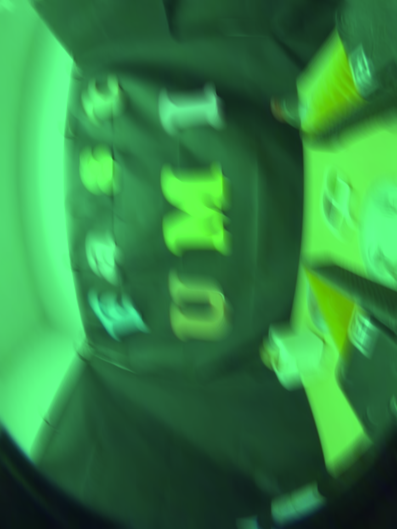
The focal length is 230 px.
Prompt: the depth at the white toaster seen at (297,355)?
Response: ~22.4 inches

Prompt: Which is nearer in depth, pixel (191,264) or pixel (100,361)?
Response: Pixel (191,264)

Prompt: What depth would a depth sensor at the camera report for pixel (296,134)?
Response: ~32.2 inches

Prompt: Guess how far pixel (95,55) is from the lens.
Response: ~31.0 inches

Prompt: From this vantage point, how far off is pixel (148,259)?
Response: ~44.0 inches

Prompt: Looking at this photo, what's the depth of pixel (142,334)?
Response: ~49.2 inches

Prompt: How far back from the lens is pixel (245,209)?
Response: ~38.1 inches

